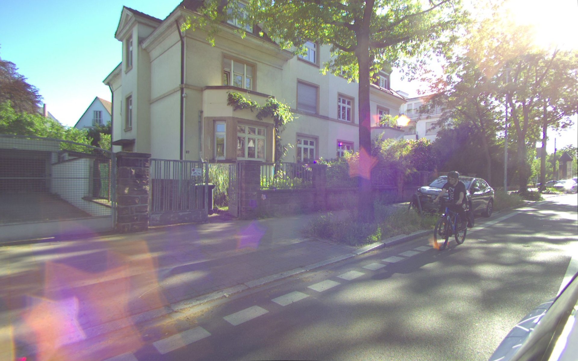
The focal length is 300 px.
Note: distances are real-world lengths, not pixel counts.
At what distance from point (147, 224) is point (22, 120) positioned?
86.9 ft

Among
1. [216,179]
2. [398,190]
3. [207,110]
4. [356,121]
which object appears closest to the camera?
[216,179]

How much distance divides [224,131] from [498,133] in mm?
30412

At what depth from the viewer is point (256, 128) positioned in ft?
52.4

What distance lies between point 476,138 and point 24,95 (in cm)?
5529

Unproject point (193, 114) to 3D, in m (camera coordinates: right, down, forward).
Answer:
(-4.09, -2.70, 13.37)

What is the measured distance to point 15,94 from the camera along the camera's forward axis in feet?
118

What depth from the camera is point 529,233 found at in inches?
326

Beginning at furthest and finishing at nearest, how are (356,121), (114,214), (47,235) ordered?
(356,121) > (114,214) > (47,235)

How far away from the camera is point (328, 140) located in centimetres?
1990

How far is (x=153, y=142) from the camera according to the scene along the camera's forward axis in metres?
15.8

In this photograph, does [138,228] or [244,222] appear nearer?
[138,228]

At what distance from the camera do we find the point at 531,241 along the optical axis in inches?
285

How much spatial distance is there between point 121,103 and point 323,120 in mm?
12367

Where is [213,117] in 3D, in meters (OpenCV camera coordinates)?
(-3.21, -2.55, 13.34)

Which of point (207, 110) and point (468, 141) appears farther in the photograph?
point (468, 141)

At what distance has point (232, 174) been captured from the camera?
32.6 feet

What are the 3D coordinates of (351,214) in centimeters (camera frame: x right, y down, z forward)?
(195, 106, 876)

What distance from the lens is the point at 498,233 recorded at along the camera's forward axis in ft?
27.2

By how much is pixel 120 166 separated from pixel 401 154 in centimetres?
1880

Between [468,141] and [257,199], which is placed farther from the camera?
[468,141]

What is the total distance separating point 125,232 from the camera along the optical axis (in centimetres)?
688

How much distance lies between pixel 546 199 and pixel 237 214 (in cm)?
2364
